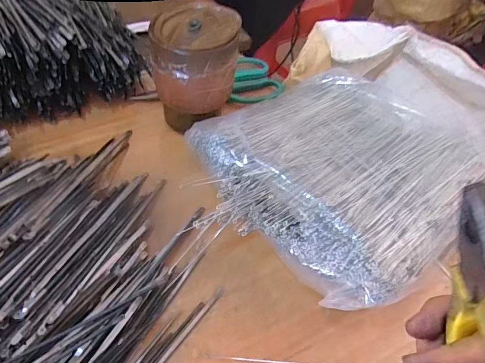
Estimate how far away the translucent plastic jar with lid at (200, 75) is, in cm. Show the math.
Edges: (184, 4), (184, 133)
True span ≈ 13.6 cm
Span in pixels = 133 - 4 = 129 px
Focal length ≈ 370 px
Depth = focal length * true span / span in pixels = 370 * 13.6 / 129 = 39.0 cm
